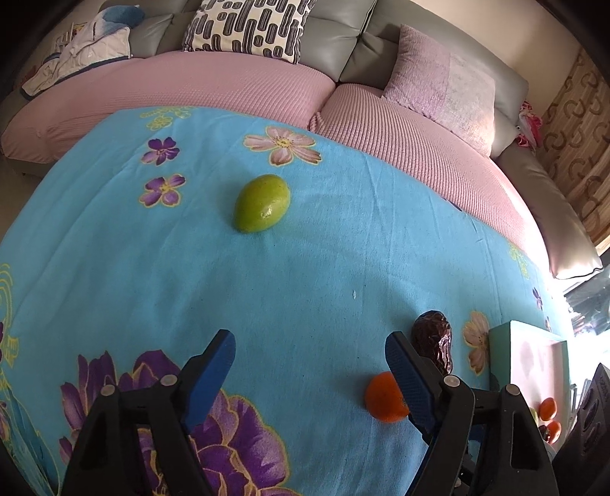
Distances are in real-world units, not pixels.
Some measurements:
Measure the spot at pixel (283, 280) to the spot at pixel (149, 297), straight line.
They're about 3.7 inches apart.
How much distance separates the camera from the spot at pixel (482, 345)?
Somewhere near 7.5 inches.
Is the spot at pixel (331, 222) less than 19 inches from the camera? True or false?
True
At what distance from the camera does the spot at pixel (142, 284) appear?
I'd estimate 5.0 inches.
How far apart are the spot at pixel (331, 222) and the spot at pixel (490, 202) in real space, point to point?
Roughly 15.7 inches.
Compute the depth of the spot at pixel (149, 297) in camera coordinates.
It's about 4.9 inches away.
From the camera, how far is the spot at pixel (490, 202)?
It's roughly 14.2 inches from the lens.
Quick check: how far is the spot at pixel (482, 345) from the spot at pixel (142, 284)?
That's roughly 12.2 inches.
